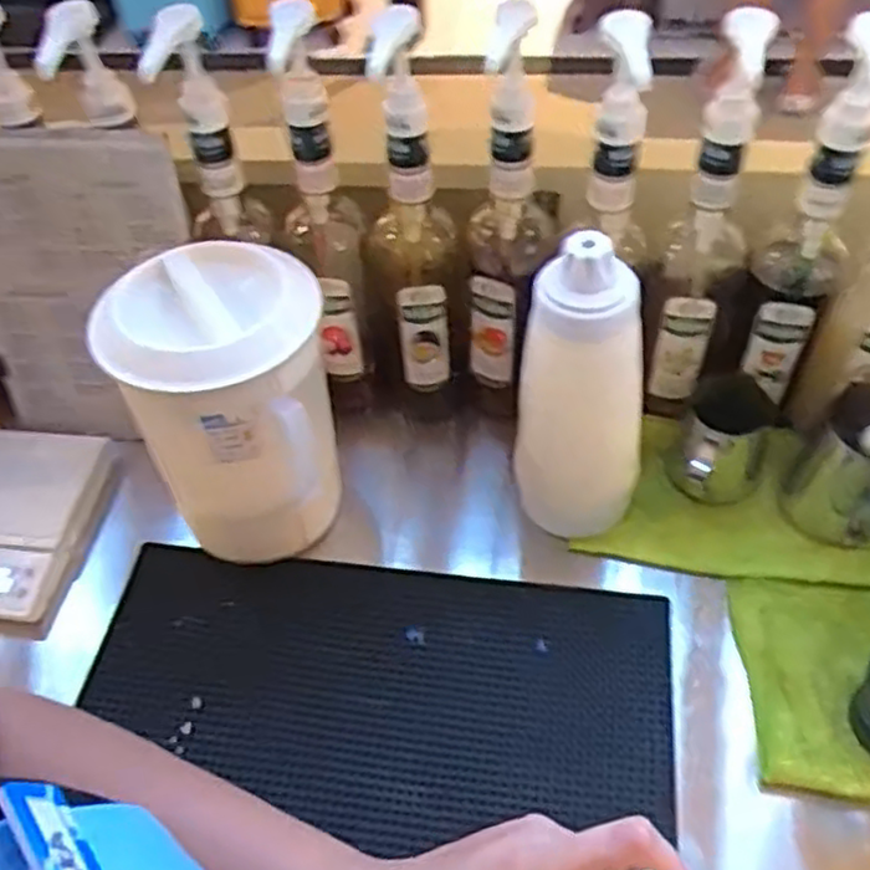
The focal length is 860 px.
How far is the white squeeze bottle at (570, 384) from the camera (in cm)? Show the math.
Edges: (584, 229), (574, 539)
Actual size ≈ 23.4 cm
Size in the image = √((584 - 574)² + (539 - 229)²) = 310 px
Distance = focal length · actual size / size in the image = 860 · 23.4 / 310 = 64.9 cm
